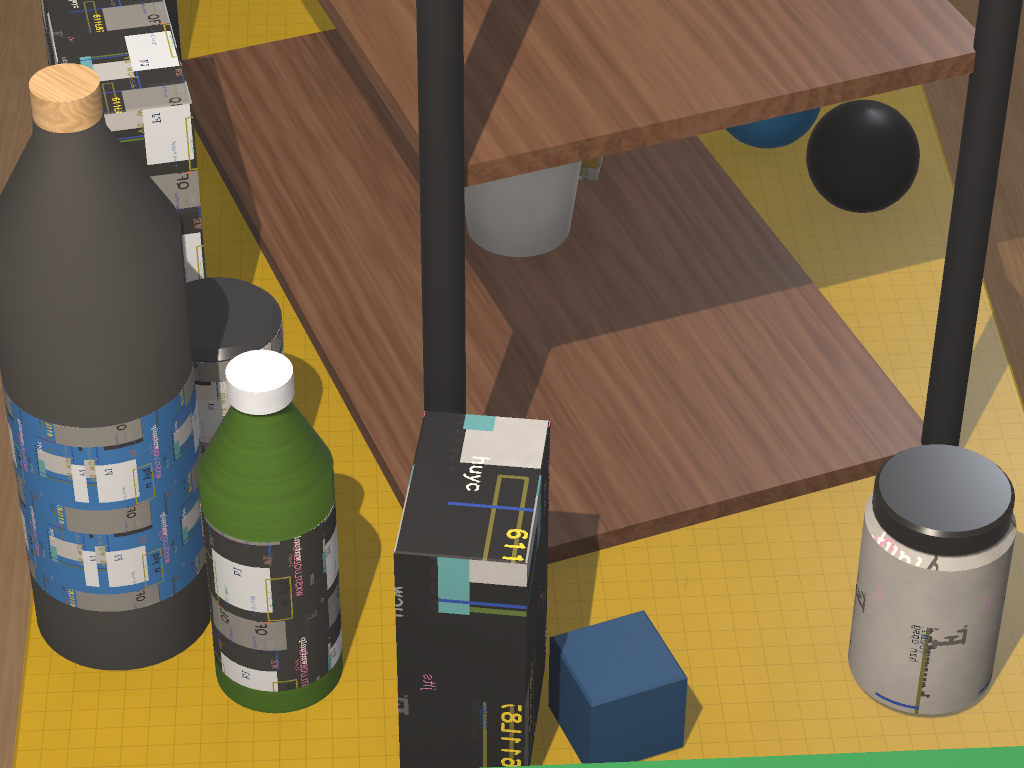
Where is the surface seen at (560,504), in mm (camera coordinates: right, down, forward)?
(25, 62, 1411)

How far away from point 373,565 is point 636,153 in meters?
0.380

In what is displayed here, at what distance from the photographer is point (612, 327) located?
152.5cm

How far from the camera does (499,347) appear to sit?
1510 mm

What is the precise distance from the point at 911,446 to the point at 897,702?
0.615ft

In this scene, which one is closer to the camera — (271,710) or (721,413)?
(271,710)

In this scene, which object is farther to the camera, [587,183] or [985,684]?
[587,183]

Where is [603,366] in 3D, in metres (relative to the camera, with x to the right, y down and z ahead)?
(0.050, -0.010, 1.498)

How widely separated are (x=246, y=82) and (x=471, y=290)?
0.256 metres

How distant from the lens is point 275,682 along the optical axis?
129.8 centimetres

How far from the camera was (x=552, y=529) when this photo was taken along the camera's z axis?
1.396 metres

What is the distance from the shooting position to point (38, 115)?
1167 mm

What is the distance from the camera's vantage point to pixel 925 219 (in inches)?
63.96

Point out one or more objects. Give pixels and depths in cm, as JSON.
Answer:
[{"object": "bottle", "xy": [100, 388], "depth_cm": 122.1}, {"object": "ball", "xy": [862, 156], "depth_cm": 158.3}]

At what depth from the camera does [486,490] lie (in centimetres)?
120.3

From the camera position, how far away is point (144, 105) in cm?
134.6

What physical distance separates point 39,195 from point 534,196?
0.422 metres
